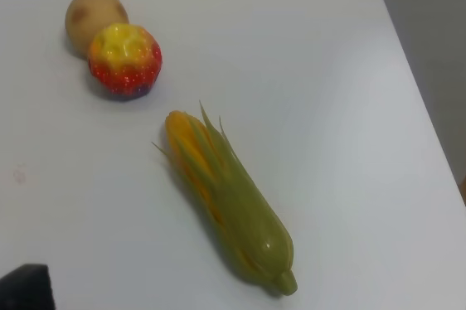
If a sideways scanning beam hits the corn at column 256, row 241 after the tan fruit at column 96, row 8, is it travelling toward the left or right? right
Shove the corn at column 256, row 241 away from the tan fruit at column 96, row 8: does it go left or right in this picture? right
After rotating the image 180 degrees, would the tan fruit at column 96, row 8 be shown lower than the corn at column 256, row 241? yes
